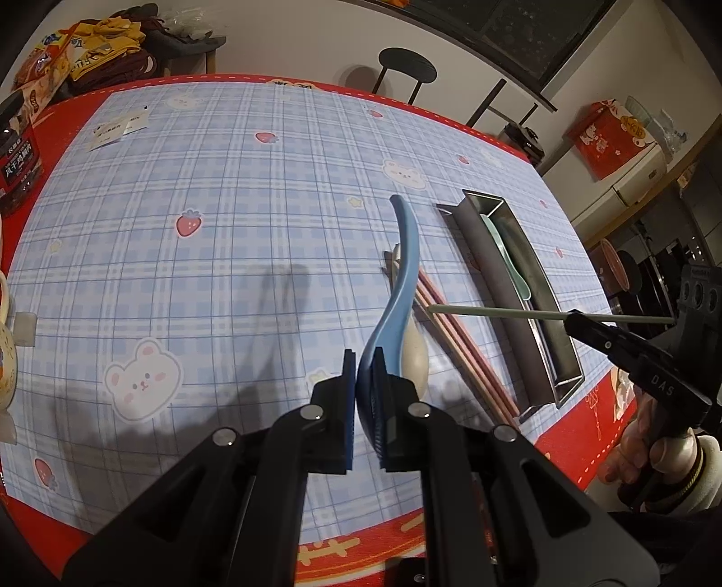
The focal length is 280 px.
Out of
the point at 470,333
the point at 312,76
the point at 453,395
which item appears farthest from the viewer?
the point at 312,76

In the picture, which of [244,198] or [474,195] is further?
[474,195]

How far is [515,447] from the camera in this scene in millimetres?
57

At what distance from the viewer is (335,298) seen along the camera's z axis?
234mm

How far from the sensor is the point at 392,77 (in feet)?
3.35

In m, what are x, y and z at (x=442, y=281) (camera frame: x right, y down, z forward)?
(0.088, -0.010, 0.290)

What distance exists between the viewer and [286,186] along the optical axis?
27.0cm

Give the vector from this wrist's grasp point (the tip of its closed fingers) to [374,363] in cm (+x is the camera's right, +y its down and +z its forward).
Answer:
(0.6, -0.6, -2.3)

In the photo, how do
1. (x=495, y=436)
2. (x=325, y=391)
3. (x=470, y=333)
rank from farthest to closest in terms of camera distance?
(x=470, y=333) > (x=325, y=391) > (x=495, y=436)

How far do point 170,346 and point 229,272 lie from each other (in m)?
0.08

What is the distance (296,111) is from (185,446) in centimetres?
42.7

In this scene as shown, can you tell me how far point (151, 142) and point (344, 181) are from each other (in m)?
0.25

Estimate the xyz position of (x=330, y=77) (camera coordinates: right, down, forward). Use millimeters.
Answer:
(-136, -958, 980)

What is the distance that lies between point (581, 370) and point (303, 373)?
0.34m

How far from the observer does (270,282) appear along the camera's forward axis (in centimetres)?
21.8

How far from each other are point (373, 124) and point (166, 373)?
1.448 feet

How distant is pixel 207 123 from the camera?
0.27m

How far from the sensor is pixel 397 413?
0.08m

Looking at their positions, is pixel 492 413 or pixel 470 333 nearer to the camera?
pixel 492 413

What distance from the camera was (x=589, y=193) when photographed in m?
1.30

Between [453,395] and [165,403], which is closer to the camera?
[165,403]

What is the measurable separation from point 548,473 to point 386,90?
57.17 inches

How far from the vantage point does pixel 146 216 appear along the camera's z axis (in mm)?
196

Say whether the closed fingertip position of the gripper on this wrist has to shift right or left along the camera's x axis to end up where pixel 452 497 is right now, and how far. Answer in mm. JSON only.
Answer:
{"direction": "right", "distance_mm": 20}

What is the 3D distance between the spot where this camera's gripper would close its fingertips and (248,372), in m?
0.10

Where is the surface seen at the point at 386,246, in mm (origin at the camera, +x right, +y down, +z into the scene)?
(27, -45, 282)

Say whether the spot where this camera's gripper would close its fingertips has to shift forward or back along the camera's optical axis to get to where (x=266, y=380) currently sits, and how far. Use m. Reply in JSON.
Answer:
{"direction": "forward", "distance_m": 0.053}
